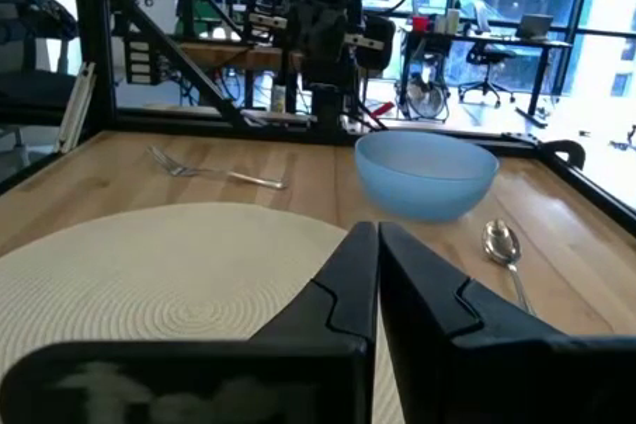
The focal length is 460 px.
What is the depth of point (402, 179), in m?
0.490
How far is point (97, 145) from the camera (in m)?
0.667
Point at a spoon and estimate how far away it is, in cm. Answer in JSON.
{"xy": [500, 239], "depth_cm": 46.7}
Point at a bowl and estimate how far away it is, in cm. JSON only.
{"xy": [406, 157], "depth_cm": 62.0}
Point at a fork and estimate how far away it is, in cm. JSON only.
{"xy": [174, 169], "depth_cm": 60.7}
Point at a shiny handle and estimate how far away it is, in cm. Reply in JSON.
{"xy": [515, 274], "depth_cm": 43.6}
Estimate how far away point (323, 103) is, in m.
0.741
